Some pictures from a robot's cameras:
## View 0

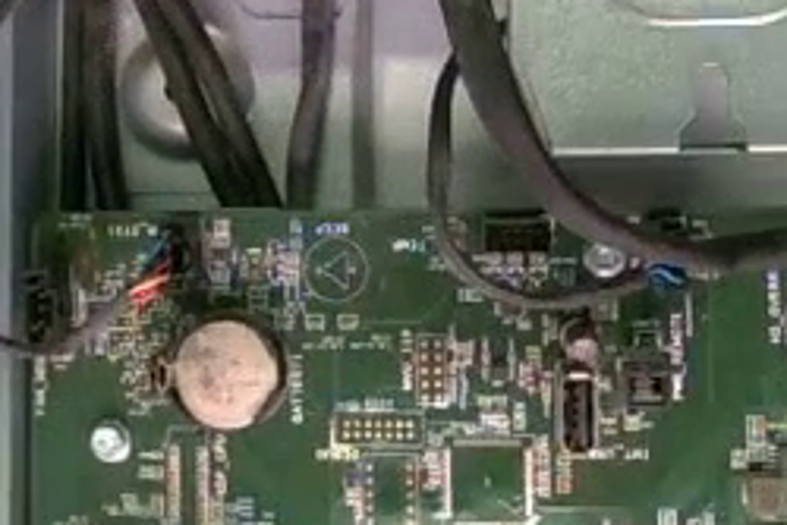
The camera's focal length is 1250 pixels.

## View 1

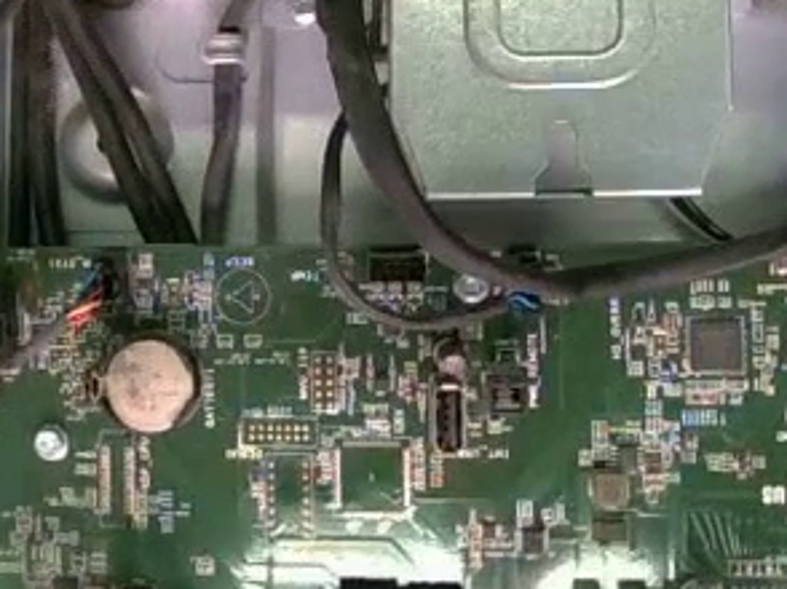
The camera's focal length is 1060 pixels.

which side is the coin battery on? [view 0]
left
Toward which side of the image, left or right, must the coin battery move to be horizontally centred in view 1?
right
